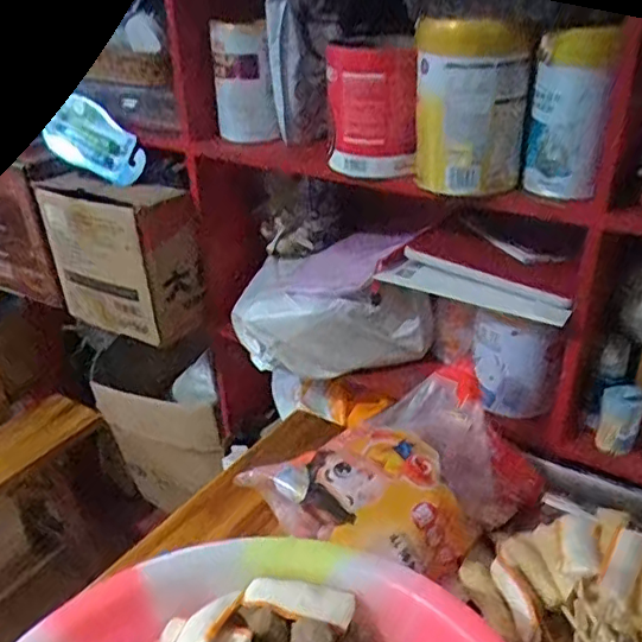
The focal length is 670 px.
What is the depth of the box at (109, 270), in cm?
109.8
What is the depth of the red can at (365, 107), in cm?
79.4
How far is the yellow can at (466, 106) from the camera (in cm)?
72.1
